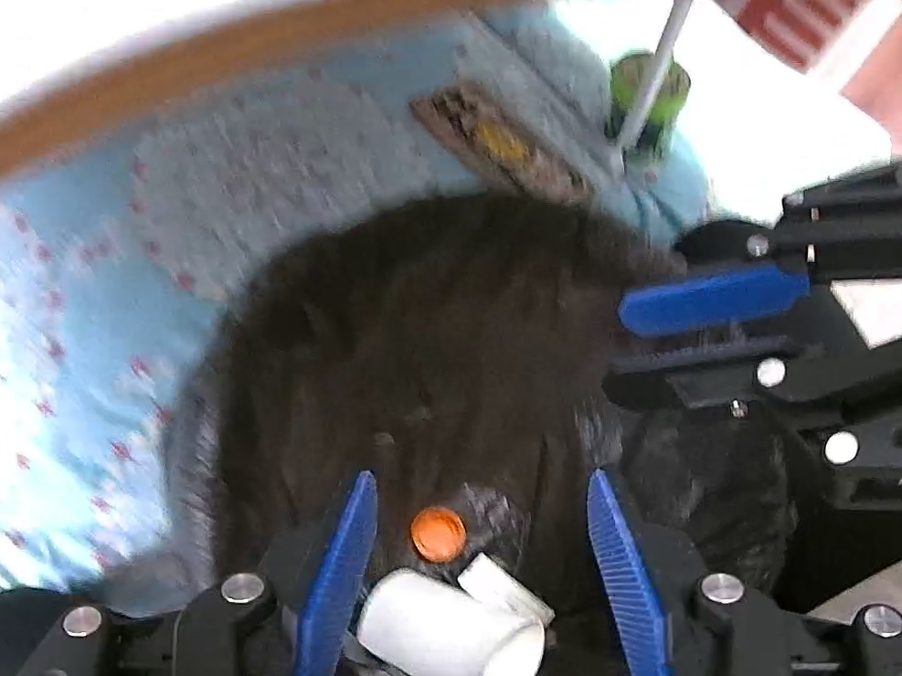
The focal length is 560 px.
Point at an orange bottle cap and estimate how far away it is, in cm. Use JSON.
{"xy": [439, 534], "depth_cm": 31.5}
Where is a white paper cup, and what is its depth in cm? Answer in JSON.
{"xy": [451, 639], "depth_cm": 25.2}
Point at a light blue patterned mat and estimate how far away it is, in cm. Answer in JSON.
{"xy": [57, 357], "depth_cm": 28.7}
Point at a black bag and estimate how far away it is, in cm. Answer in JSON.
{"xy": [433, 357], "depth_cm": 28.3}
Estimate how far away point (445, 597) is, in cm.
26.7
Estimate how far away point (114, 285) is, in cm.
31.4
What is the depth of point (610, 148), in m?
0.50
